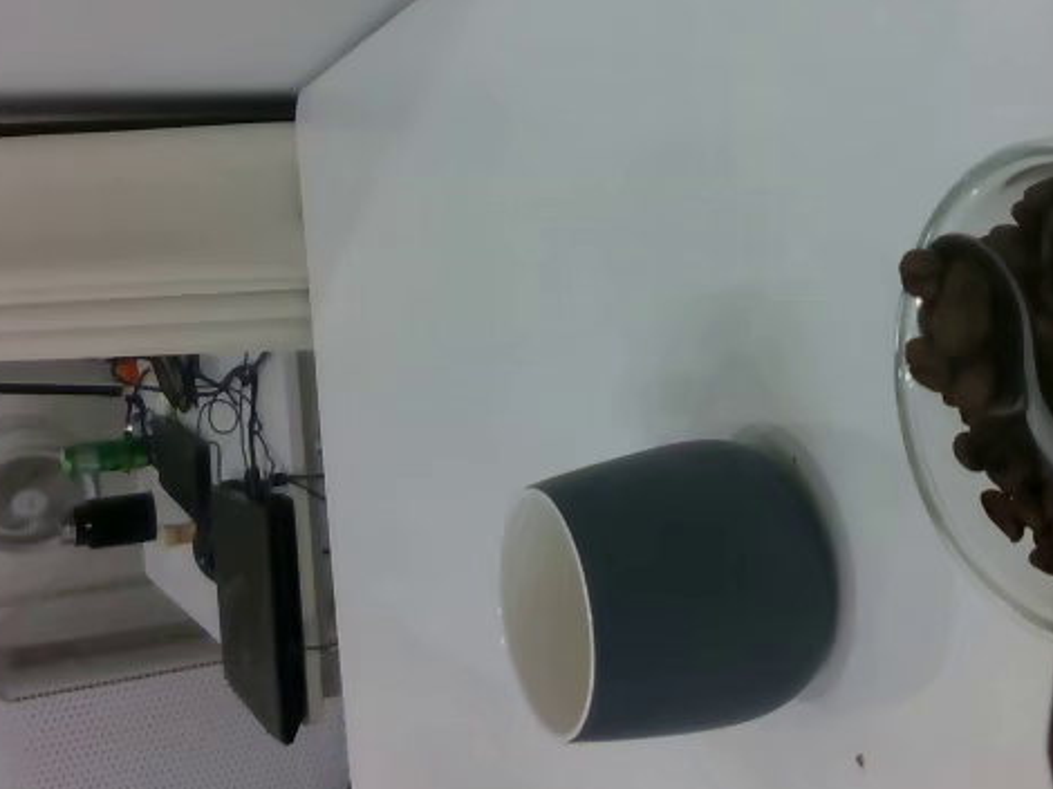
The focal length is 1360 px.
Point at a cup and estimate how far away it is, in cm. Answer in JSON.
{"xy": [666, 574], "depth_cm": 40.4}
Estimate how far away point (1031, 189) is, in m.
0.251
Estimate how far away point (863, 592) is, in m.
0.425
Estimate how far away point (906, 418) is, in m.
0.275
